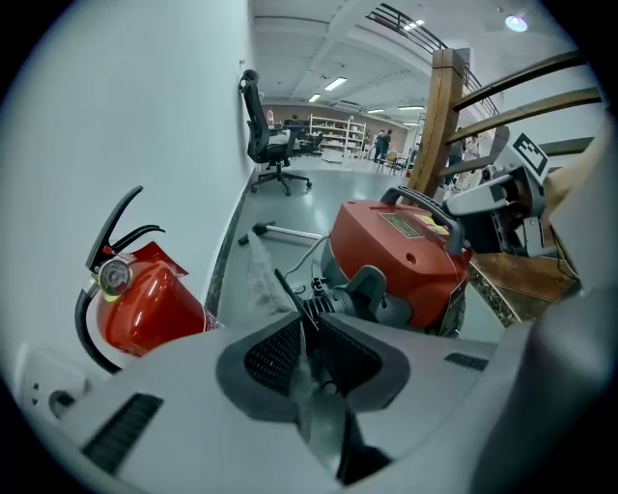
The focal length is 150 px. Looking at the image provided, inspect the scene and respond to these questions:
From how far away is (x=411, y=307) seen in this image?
130 mm

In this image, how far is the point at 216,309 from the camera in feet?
1.498

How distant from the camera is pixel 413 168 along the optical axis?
77.9cm

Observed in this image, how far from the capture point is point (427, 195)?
0.784m

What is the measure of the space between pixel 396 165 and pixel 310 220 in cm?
472.0

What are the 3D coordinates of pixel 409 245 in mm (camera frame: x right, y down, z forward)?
(109, 1, 138)

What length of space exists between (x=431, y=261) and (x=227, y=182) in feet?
3.200

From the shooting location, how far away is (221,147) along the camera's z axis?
0.648 metres

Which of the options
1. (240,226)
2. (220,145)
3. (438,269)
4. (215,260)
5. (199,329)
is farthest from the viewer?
(240,226)

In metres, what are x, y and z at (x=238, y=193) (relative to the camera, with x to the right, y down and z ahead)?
(-0.550, -0.405, 1.060)

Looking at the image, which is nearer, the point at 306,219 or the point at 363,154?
the point at 306,219

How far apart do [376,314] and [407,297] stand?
4.0cm

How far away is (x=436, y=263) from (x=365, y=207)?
0.381 feet

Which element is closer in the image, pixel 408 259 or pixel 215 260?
pixel 408 259

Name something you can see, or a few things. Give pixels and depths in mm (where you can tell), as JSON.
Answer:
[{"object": "red fire extinguisher", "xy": [145, 303]}, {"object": "wooden railing", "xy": [435, 126]}, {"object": "red vacuum cleaner", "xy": [407, 252], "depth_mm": 128}]

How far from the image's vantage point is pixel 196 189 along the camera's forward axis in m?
0.423

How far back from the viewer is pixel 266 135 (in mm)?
1022

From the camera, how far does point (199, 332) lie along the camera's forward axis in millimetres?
163
